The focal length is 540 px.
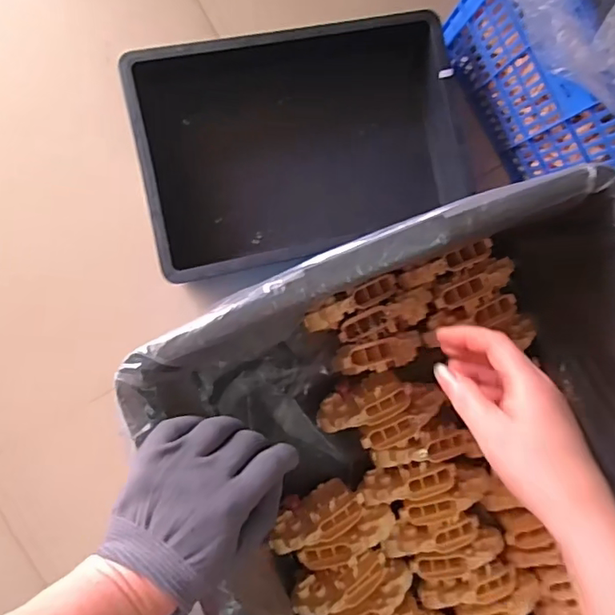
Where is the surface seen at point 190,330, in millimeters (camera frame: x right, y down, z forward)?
(-80, 15, 378)

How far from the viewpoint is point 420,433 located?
1.871ft

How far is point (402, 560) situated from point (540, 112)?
76.9 cm

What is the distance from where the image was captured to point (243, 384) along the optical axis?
560 mm

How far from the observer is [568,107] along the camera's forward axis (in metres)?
0.85

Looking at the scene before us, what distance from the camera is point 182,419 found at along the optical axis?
38.3cm

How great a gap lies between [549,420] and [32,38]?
119.1cm

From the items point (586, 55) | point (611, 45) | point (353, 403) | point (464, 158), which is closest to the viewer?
point (353, 403)

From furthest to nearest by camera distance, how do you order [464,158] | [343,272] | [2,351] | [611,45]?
1. [2,351]
2. [464,158]
3. [611,45]
4. [343,272]

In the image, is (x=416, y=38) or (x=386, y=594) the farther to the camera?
(x=416, y=38)

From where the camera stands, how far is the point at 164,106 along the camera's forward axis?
0.99m

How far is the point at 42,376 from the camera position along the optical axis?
43.23 inches

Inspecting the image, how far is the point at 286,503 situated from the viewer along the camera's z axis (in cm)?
59.6

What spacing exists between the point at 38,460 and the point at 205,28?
0.89 m

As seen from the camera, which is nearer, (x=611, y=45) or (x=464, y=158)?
(x=611, y=45)

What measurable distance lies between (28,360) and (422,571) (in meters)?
0.85

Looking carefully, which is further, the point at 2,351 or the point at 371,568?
the point at 2,351

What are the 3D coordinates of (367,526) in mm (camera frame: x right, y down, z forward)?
(63, 226, 571)

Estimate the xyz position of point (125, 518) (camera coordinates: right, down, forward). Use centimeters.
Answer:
(-11.5, 13.4, 35.9)

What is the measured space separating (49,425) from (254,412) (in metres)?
0.70

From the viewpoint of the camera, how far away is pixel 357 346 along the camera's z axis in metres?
0.56

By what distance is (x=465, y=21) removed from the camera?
0.97m

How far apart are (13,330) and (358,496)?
812 mm
